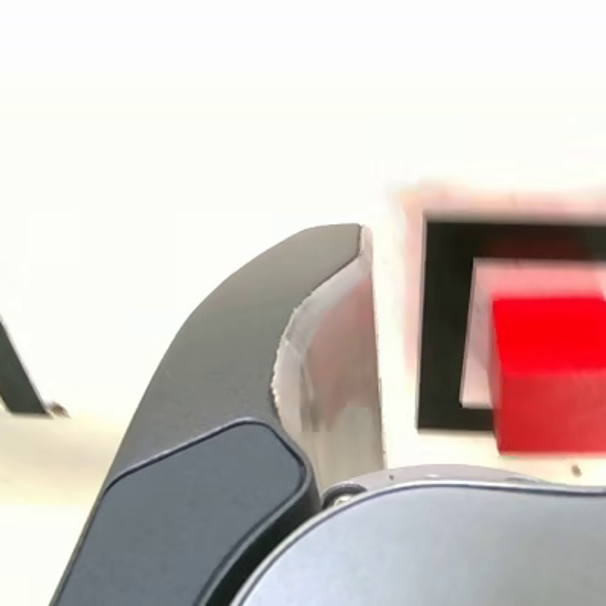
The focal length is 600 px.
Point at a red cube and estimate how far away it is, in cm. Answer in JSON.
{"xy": [560, 371], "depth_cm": 18.4}
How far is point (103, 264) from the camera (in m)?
0.22
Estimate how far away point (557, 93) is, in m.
0.17
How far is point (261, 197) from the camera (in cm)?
20.1
